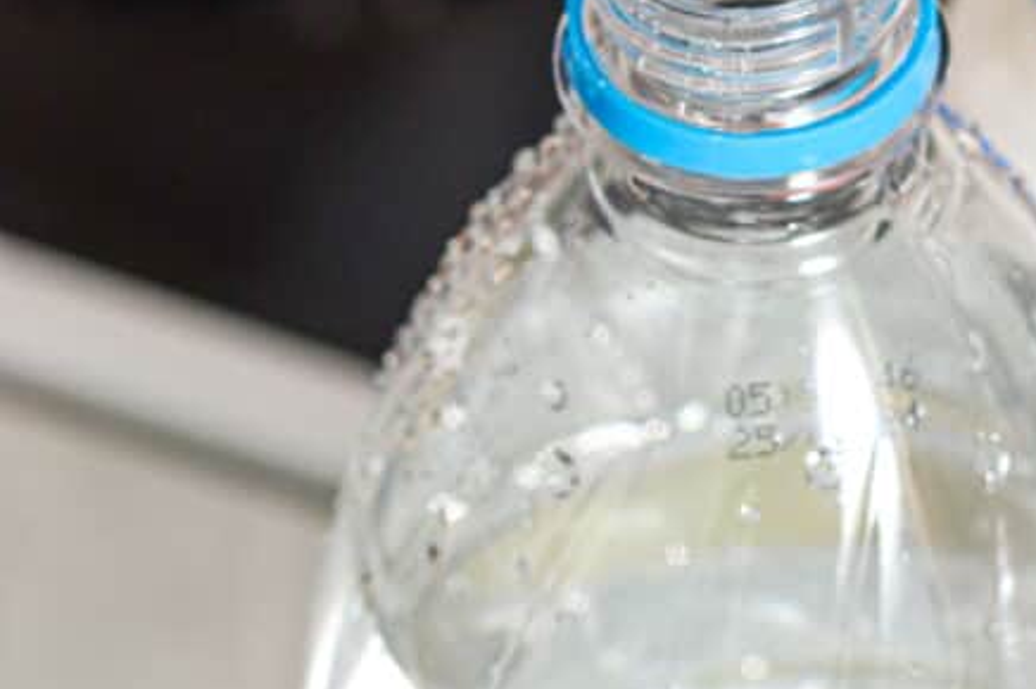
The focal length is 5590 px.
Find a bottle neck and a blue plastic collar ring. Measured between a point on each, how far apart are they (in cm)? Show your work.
Bottle neck: at (752, 20), depth ≈ 48.8 cm
Blue plastic collar ring: at (759, 141), depth ≈ 49.2 cm
Offset in the image plane ≈ 1.1 cm
Depth offset = 49.2 - 48.8 = 0.4 cm
Distance = √(offset in the image plane² + depth offset²) = √(1.1² + 0.4²) = 1.2 cm
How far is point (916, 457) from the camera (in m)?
0.54
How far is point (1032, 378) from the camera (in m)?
0.55
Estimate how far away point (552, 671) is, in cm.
56.8
